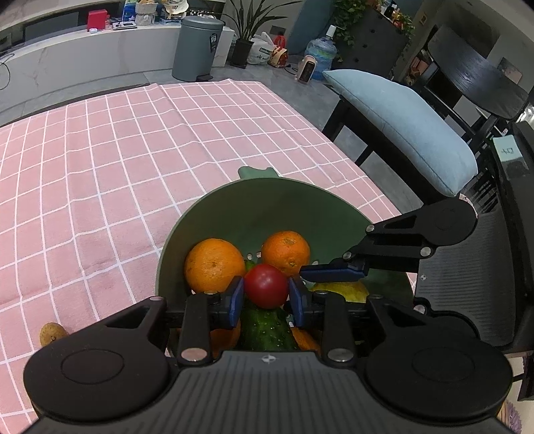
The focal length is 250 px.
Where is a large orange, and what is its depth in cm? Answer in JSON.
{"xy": [215, 265], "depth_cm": 16.4}
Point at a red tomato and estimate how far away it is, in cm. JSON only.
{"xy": [266, 285], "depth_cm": 15.6}
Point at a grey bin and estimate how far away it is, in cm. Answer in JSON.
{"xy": [197, 48], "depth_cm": 112.0}
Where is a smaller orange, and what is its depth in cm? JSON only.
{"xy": [285, 249], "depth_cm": 21.6}
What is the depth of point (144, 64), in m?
1.181
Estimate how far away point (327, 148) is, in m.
0.430
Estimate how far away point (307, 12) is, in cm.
169.9
